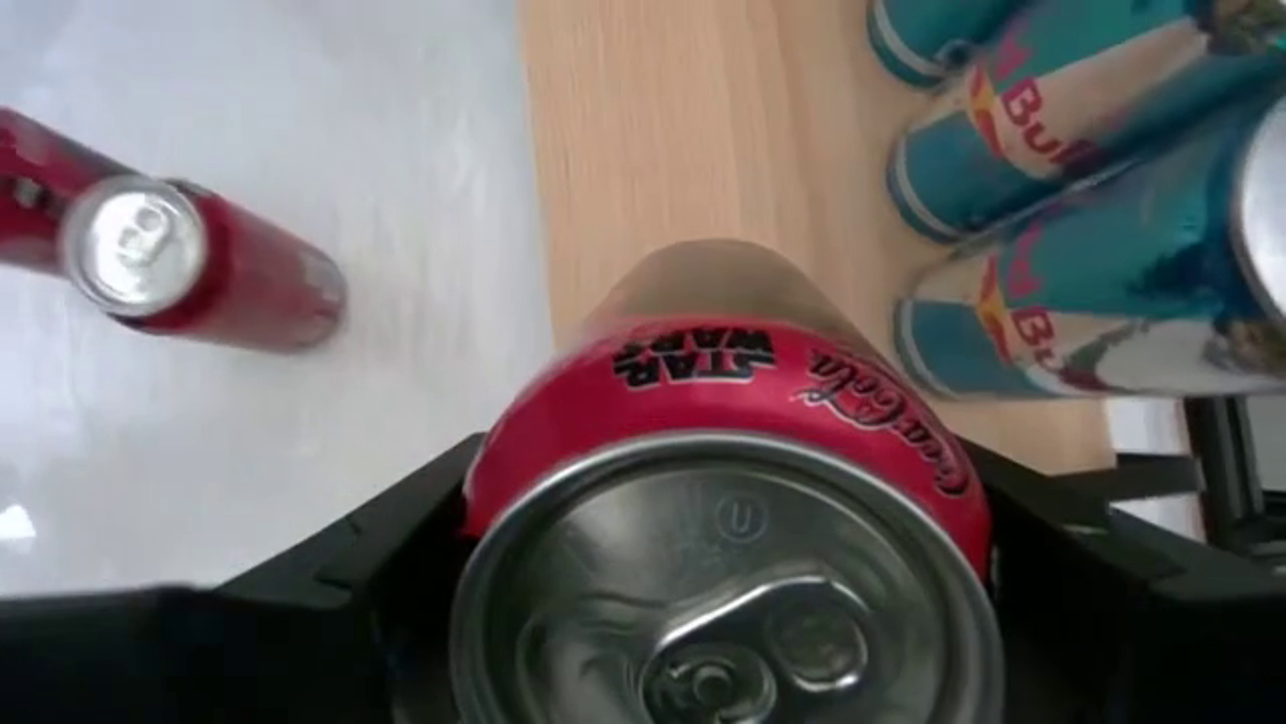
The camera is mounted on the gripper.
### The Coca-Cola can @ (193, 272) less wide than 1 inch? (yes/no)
No

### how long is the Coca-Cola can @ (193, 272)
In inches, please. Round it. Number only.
5

